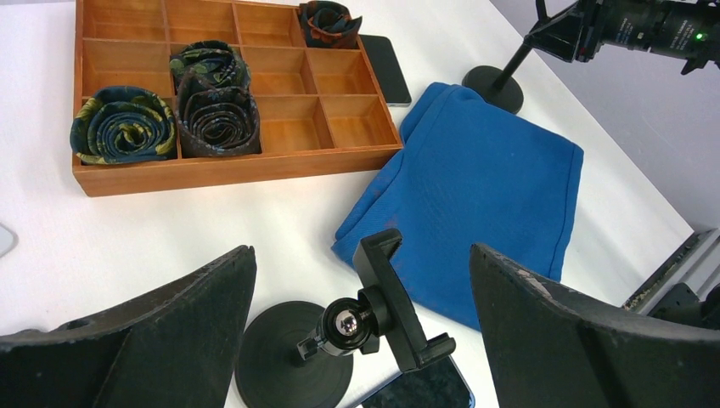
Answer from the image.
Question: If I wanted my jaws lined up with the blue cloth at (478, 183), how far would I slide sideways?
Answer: Right: 154mm.

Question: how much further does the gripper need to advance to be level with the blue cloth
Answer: 253mm.

